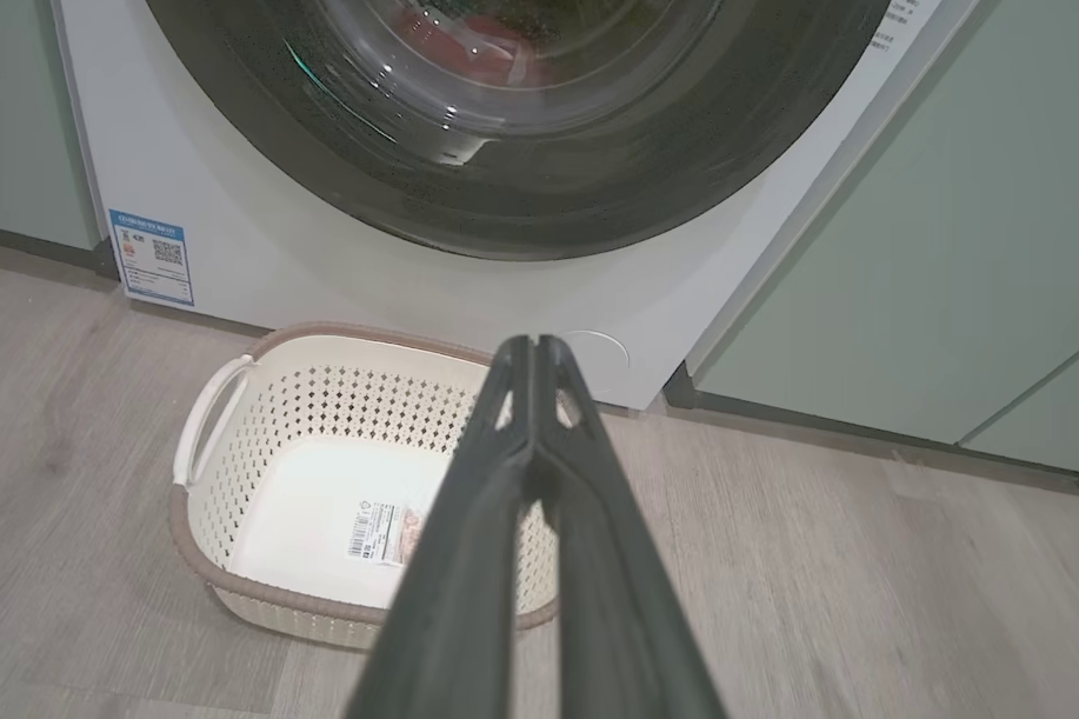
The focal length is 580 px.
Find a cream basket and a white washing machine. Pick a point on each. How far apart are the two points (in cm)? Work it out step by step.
Cream basket: pixel (325, 421), depth ≈ 56.9 cm
White washing machine: pixel (487, 104), depth ≈ 47.9 cm
Gap in the image plane ≈ 33.2 cm
Depth gap = 56.9 - 47.9 = 9.0 cm
Total distance = √(gap in the image plane² + depth gap²) = √(33.2² + 9.0²) = 34.4 cm
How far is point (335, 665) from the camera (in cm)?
45.4
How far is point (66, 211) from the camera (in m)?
0.54
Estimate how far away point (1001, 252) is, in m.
0.54
